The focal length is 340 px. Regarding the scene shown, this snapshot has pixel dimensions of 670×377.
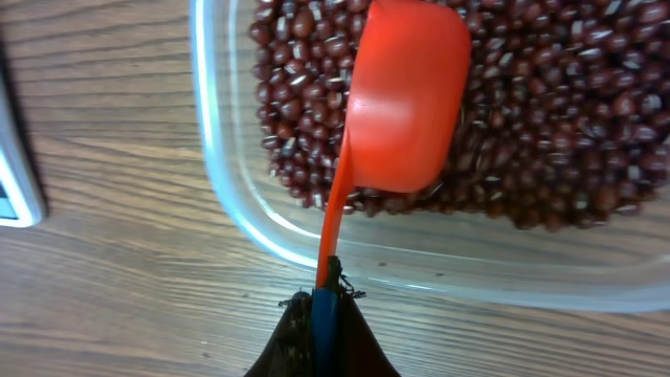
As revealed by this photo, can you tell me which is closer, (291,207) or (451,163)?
(451,163)

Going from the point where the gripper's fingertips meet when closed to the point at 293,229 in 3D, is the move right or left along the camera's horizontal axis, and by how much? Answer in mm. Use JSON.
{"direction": "left", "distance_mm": 22}

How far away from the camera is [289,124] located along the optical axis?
126mm

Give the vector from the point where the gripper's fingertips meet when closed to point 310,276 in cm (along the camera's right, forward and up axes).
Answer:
(-1.3, 10.7, -1.9)

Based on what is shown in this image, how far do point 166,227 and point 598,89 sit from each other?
0.751ft

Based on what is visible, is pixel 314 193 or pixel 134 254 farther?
pixel 134 254

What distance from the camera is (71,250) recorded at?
246mm

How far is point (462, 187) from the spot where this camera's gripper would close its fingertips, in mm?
68

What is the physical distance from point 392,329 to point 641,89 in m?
0.160

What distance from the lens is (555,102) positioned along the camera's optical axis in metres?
0.116

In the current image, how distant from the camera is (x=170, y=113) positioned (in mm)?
192

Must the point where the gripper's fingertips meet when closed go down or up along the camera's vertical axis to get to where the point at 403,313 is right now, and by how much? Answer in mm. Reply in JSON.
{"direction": "down", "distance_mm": 38}

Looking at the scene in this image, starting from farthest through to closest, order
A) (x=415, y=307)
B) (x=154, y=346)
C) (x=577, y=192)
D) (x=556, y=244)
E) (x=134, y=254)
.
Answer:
(x=154, y=346), (x=134, y=254), (x=415, y=307), (x=556, y=244), (x=577, y=192)

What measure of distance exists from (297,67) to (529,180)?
92mm

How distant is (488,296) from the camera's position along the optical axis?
0.586 ft

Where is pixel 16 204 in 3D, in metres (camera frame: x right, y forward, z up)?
(-0.208, 0.222, -0.012)

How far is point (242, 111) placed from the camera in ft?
0.586

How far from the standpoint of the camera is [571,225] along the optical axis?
0.381ft

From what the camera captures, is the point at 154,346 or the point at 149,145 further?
the point at 154,346

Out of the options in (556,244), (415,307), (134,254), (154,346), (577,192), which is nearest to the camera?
(577,192)

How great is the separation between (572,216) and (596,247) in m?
0.063

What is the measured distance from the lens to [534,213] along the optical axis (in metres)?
0.120

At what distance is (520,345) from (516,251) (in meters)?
0.057

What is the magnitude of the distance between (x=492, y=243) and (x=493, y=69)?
90 mm

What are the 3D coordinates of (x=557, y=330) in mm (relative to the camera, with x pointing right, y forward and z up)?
(117, 175, -75)

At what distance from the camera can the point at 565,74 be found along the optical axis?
0.115m

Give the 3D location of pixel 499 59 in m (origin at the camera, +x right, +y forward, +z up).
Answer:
(0.058, 0.118, 0.045)
